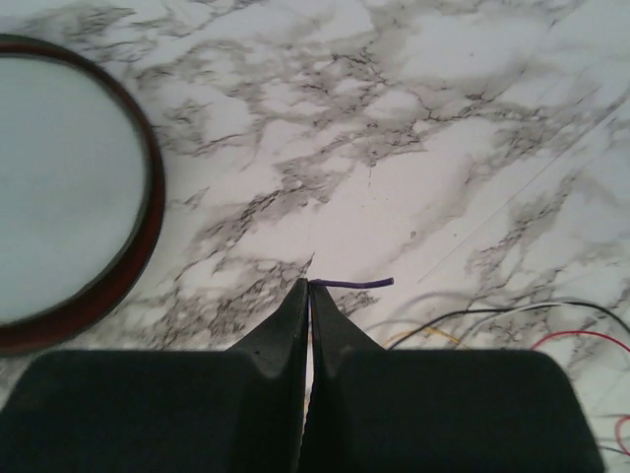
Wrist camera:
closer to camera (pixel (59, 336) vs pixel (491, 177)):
pixel (59, 336)
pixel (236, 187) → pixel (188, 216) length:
4.0 centimetres
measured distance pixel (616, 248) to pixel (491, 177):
12.0 centimetres
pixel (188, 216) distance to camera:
27.5 centimetres
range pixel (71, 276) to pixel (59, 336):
3.7 centimetres
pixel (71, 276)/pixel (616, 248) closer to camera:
pixel (71, 276)
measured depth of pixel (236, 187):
28.0 centimetres
